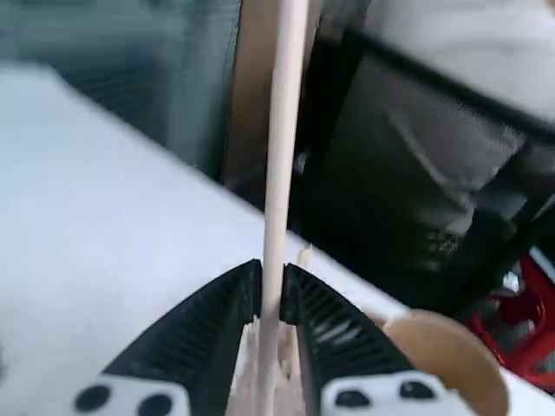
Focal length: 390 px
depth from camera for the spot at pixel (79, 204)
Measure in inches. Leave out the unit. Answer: 16.9
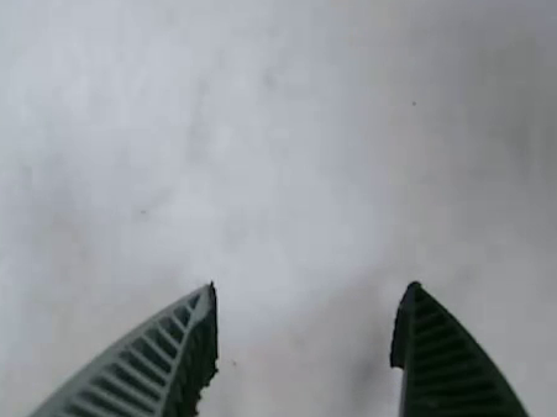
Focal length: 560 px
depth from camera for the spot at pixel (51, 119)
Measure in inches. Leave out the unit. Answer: 7.4
